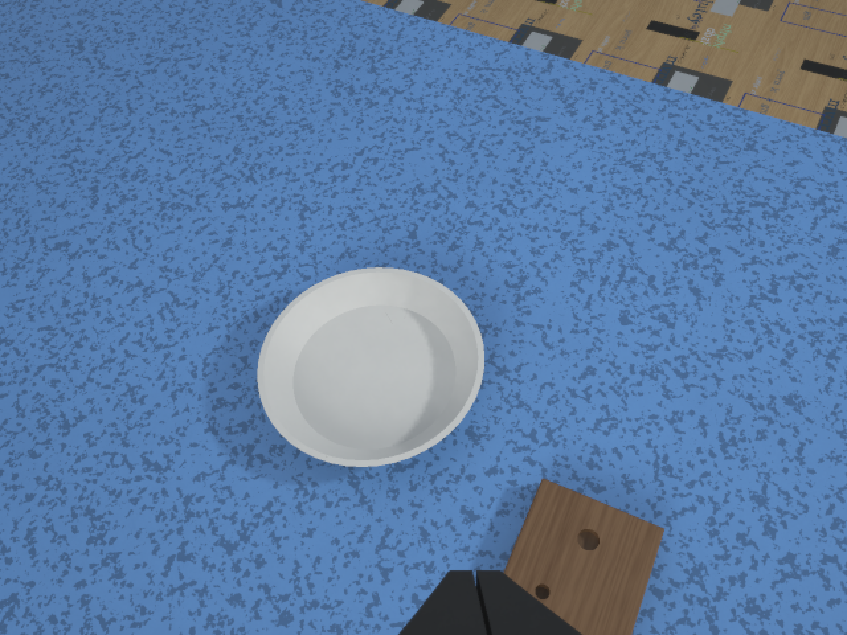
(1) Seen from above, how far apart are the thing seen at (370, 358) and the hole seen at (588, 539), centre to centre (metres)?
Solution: 0.10 metres.
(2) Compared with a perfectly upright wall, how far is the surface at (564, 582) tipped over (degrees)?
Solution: 90 deg.
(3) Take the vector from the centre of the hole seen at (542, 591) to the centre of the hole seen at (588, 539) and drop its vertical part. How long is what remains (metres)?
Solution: 0.02 metres.
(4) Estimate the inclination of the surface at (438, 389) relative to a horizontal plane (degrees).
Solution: 0 deg.
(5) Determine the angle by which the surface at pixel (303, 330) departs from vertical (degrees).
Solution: 41 deg.
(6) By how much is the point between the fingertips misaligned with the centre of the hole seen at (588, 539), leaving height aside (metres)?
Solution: 0.05 metres.
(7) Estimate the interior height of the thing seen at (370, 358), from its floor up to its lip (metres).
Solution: 0.01 metres.
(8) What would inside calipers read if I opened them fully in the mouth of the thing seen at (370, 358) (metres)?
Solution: 0.08 metres.
